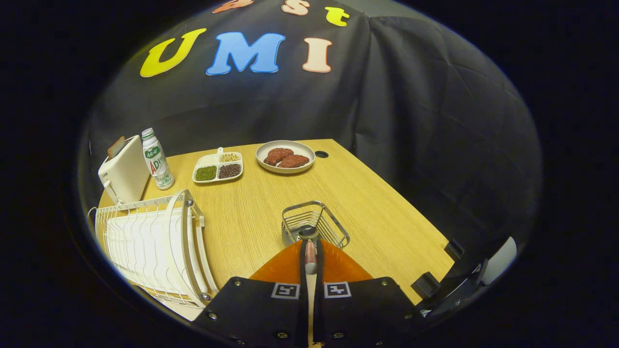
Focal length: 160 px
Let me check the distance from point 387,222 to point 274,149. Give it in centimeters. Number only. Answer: 43
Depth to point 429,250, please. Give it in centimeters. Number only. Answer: 26
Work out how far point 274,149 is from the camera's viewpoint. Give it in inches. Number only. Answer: 20
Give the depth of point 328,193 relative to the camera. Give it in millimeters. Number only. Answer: 404
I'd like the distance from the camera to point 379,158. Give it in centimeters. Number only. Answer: 89
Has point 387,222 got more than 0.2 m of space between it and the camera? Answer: Yep
